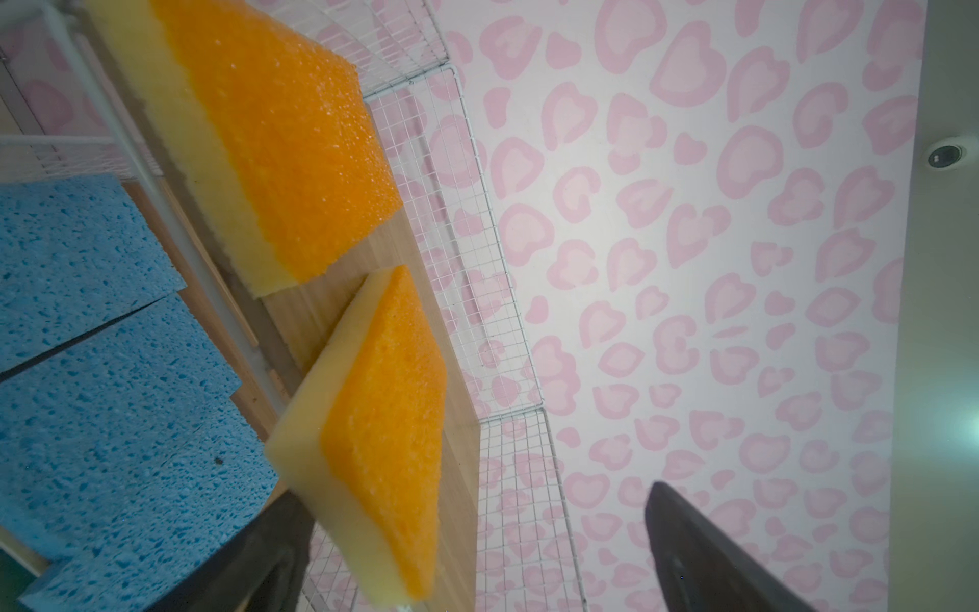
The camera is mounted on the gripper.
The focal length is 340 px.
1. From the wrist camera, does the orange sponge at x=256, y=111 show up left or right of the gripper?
Left
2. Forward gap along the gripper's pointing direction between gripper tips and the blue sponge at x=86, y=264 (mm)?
About 122 mm
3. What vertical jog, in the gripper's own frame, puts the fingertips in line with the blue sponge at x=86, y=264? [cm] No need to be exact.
Up: 2 cm
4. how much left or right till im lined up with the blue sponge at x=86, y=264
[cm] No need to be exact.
Left: 22 cm
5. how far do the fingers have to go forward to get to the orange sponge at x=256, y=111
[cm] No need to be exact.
About 4 cm
